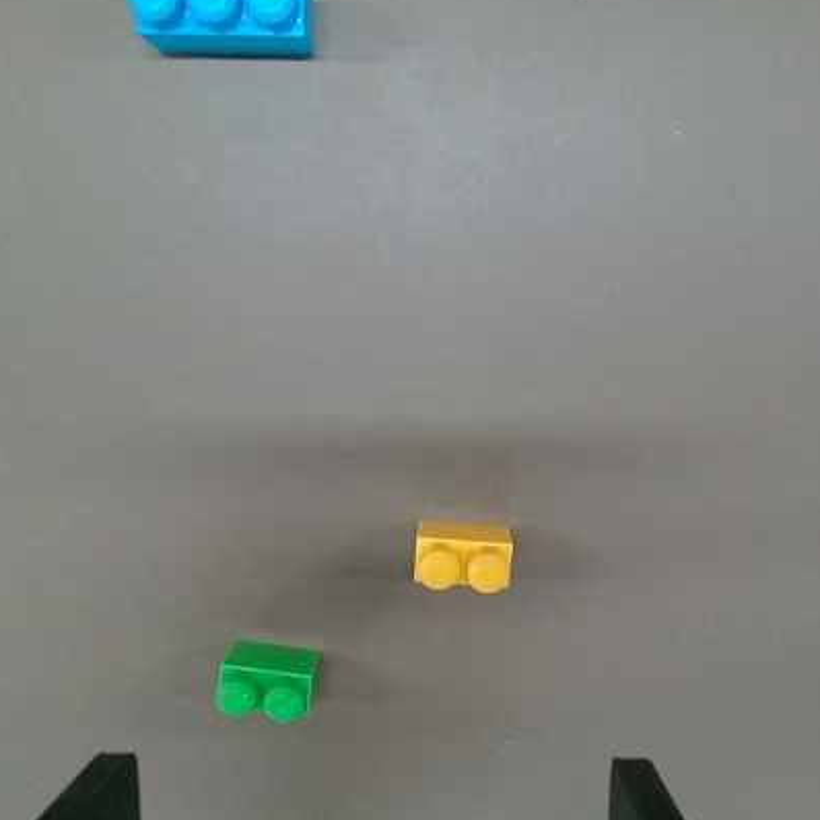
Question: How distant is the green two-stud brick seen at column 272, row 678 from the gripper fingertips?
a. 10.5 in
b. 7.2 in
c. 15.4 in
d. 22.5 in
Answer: c

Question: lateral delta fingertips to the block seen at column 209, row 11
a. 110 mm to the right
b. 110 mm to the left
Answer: b

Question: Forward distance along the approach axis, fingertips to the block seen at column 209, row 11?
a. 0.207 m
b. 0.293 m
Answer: b

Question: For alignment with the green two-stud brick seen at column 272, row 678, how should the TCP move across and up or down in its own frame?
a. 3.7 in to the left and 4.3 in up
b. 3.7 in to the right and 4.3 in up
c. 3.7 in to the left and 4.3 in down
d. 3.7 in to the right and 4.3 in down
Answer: c

